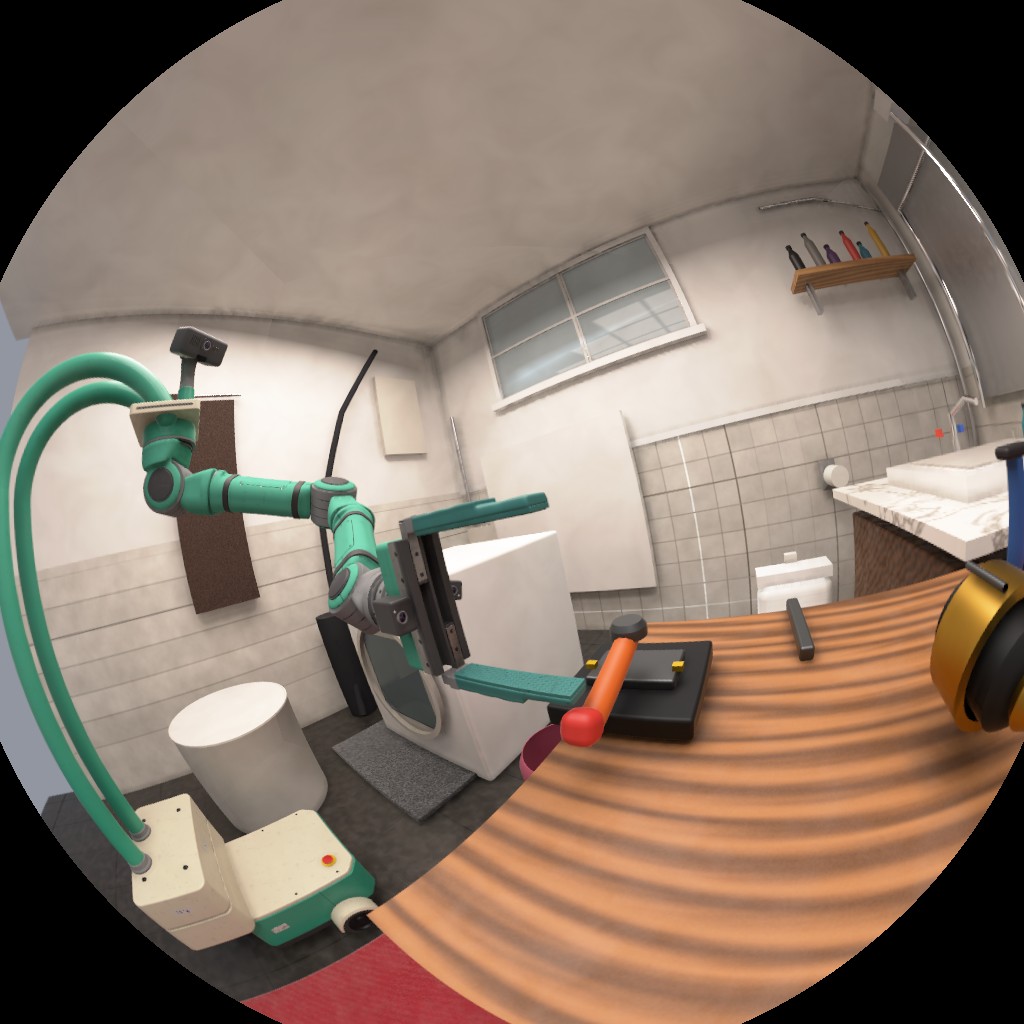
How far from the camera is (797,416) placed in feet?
4.487

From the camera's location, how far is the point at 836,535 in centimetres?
129.9

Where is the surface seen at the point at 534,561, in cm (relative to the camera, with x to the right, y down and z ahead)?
(9.8, 21.7, 146.8)

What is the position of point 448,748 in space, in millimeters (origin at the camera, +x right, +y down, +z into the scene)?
(-259, 966, 1131)

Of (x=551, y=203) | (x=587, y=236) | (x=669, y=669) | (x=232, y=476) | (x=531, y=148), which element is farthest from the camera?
(x=587, y=236)

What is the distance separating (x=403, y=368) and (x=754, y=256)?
2.796m

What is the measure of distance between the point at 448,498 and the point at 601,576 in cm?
141.5

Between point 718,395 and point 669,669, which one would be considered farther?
point 718,395

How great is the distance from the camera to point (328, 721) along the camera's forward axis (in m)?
1.574

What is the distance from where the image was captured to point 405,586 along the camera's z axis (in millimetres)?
280

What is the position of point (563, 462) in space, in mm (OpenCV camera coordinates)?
(343, -330, 2222)

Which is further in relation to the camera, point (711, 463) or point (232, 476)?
point (711, 463)

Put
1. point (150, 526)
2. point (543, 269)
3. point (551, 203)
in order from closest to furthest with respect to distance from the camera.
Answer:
1. point (150, 526)
2. point (551, 203)
3. point (543, 269)

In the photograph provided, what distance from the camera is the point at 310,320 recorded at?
190.7 centimetres

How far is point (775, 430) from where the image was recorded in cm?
146.6

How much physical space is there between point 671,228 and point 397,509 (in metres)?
2.820

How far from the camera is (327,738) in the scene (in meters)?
1.388

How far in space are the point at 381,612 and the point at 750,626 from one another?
43.8cm

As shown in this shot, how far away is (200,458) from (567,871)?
211.7 cm

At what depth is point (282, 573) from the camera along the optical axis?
5.413 feet

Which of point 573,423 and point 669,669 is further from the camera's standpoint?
point 573,423

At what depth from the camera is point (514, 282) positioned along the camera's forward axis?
2.181m

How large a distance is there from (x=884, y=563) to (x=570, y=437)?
6.164 feet
